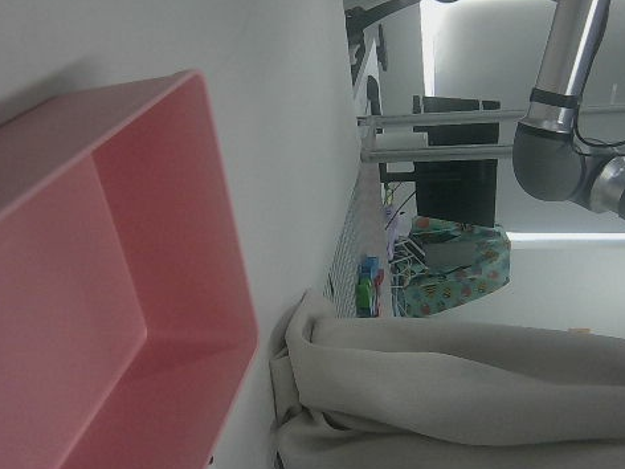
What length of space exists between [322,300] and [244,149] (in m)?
0.370

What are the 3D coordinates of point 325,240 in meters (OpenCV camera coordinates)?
(0.025, 0.012, 1.211)

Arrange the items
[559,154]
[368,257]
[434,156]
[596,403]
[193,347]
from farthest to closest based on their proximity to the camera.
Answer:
[368,257] > [434,156] > [559,154] > [596,403] > [193,347]

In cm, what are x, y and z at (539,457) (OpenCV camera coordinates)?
(30.2, 29.7, 81.5)

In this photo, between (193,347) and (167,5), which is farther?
(167,5)

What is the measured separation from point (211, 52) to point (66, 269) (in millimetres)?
338

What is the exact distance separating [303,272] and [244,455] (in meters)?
0.359

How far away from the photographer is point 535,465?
813 millimetres

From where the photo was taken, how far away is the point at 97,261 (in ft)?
1.536

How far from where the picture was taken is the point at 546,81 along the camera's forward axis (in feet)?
3.285

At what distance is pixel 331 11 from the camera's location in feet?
4.245

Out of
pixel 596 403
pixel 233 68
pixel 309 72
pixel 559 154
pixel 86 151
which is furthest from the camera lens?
pixel 309 72

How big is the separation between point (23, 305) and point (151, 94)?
0.515 ft

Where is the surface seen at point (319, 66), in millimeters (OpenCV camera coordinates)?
(14, -327, 1180)

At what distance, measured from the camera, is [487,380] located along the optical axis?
825mm

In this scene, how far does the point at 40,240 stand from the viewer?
406 mm

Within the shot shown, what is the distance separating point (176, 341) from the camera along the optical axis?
0.530m

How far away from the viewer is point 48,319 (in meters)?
0.415

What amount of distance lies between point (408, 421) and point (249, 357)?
1.277 ft

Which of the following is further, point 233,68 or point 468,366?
point 468,366

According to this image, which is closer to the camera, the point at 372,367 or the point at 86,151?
the point at 86,151

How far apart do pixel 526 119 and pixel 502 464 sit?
1.829ft

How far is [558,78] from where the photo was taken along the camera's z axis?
0.991 m
